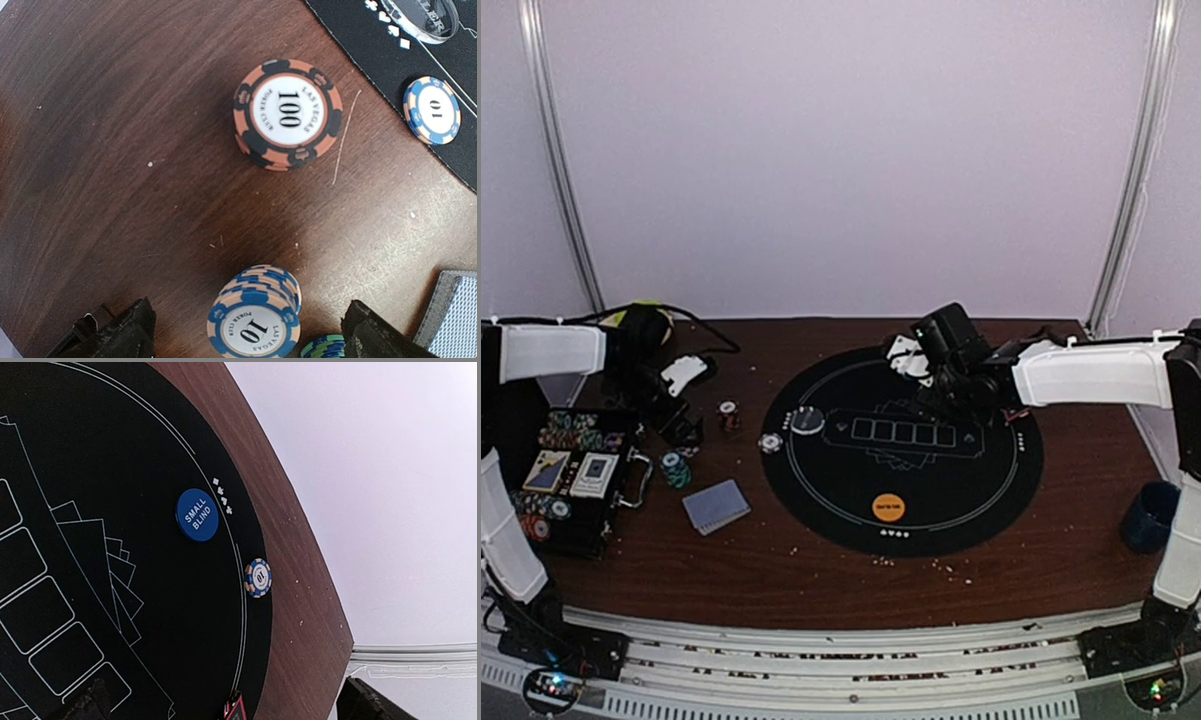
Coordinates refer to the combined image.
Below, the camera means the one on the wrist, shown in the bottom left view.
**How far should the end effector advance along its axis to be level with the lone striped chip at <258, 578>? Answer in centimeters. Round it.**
19 cm

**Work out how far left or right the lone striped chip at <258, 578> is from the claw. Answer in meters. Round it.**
Right by 0.04 m

